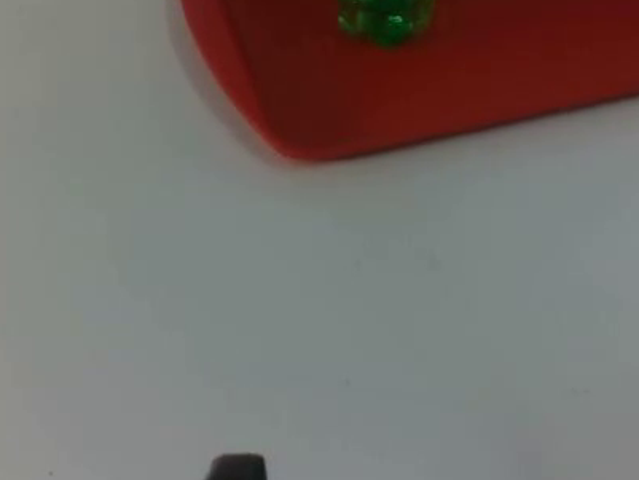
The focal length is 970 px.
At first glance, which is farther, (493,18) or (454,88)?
(493,18)

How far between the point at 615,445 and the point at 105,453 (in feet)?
0.748

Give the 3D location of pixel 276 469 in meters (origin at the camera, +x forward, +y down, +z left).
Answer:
(0.432, 0.102, 0.019)

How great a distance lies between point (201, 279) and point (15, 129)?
0.163 m

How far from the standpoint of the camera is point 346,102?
1.919 ft

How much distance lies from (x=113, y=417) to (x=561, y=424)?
0.205 m

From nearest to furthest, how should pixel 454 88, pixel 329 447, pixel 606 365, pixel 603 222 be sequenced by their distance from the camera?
1. pixel 329 447
2. pixel 606 365
3. pixel 603 222
4. pixel 454 88

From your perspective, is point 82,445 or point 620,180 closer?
point 82,445

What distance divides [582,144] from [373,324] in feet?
0.584

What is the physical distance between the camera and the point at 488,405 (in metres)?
0.454

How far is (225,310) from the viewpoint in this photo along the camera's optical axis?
48.9 cm

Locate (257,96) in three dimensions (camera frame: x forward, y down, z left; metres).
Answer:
(0.569, -0.084, 0.036)

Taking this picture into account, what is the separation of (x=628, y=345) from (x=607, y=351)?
1.1 cm

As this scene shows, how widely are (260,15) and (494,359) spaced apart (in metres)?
0.291

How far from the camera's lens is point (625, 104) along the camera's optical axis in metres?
0.590

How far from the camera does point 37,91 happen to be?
597mm

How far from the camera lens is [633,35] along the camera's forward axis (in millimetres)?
626

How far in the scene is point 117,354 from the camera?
0.471m

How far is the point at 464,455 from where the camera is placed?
43.7 centimetres

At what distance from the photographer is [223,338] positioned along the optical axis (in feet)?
1.567

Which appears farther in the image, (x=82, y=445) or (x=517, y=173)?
(x=517, y=173)

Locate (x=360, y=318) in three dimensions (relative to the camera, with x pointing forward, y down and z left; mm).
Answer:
(486, 39, -21)

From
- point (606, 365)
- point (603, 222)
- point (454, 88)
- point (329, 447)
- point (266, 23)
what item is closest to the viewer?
point (329, 447)
